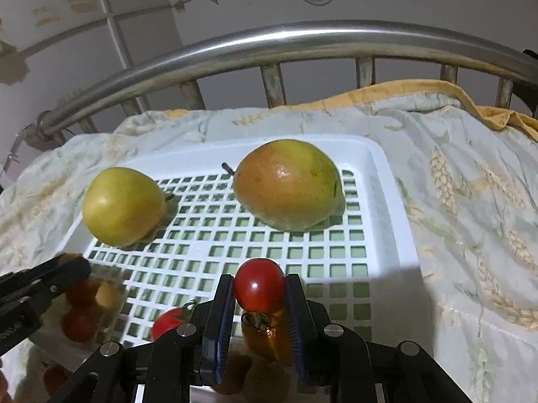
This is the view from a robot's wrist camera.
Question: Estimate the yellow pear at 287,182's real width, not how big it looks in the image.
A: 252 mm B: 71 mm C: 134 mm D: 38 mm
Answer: B

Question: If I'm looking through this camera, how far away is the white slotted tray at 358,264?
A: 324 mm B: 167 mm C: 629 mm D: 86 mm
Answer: B

